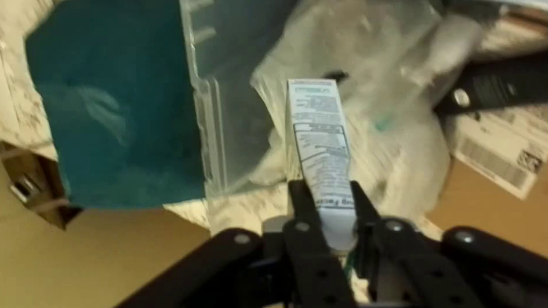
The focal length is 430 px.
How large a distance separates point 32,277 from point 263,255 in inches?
89.50

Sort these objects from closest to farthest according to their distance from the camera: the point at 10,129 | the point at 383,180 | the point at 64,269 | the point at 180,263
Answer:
the point at 180,263
the point at 383,180
the point at 10,129
the point at 64,269

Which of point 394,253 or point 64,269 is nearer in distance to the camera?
point 394,253

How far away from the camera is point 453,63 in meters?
0.364

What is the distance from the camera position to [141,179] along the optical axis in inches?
17.72

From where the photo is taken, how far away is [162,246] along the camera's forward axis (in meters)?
2.111

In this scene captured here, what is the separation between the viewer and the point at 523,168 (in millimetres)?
406

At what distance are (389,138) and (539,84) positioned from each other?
0.384 ft

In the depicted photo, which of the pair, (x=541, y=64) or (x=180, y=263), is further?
(x=541, y=64)

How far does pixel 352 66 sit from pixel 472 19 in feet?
0.321

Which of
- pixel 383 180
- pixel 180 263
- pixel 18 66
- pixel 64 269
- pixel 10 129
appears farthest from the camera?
pixel 64 269

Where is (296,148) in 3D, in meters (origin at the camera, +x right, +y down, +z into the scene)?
(0.008, -0.002, 0.167)

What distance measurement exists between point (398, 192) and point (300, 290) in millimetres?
347

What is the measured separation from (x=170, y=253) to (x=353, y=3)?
1.928 m

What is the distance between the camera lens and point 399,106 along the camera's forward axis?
381 mm

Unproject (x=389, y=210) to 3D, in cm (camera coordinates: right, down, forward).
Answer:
(11.6, 5.7, 43.6)

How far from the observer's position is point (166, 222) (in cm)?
220.4

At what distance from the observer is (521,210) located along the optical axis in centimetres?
42.5

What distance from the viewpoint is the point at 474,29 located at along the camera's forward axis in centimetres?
35.0

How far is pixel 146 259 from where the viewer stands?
206.8 cm

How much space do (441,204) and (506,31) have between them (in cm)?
20.9

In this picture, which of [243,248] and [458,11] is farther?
[458,11]

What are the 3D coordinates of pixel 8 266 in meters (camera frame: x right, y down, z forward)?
(-1.305, 0.556, 2.025)
